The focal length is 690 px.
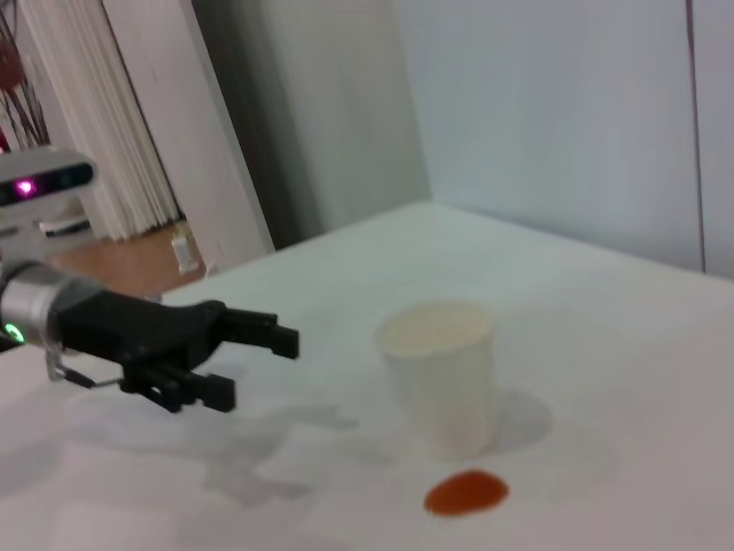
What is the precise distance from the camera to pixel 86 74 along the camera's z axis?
4049 mm

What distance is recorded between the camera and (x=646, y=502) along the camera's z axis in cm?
37.0

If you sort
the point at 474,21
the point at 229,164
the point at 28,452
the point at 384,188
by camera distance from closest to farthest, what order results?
the point at 28,452
the point at 474,21
the point at 384,188
the point at 229,164

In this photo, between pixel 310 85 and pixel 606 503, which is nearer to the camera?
pixel 606 503

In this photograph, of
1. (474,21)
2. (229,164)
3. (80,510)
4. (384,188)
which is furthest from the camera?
(229,164)

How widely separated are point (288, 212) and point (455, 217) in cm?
157.3

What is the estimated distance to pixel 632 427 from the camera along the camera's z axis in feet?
1.412

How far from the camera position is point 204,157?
2321 millimetres

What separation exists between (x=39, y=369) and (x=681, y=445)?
59.5cm

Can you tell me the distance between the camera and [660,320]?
543 millimetres

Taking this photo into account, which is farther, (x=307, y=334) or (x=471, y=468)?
(x=307, y=334)

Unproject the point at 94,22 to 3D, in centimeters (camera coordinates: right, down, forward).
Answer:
(-159.5, -145.5, 399.6)

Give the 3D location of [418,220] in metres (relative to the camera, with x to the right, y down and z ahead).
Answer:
(0.057, -0.075, 0.912)

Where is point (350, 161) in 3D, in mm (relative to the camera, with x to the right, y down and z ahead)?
(-63, -303, 1806)

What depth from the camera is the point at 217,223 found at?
2506 millimetres

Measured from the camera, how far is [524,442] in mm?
437

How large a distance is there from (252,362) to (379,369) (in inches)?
5.00

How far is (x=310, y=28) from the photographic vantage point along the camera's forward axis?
68.00 inches

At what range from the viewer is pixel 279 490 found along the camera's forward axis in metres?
0.443

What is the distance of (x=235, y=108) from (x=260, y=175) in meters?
0.245

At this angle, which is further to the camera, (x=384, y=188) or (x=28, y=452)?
(x=384, y=188)

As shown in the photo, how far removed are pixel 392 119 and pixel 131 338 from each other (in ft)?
3.939
